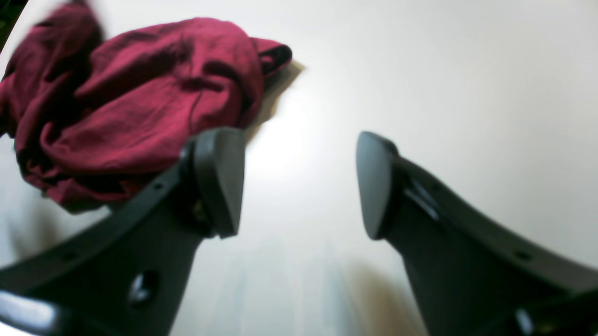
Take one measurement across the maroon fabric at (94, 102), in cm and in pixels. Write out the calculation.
True span ≈ 22.7 cm
Edges: (16, 151), (225, 22)
Span in the image = √((225 − 16)² + (151 − 22)²) = 246 px
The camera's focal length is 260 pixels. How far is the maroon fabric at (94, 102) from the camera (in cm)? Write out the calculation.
Depth = focal length × true span ÷ span in the image = 260 × 22.7 ÷ 246 = 24.0 cm
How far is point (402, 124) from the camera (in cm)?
17.2
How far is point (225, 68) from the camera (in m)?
0.201
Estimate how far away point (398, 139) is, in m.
0.169
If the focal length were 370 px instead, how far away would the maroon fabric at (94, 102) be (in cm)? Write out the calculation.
Depth = focal length × true span ÷ span in the image = 370 × 22.7 ÷ 246 = 34.1 cm
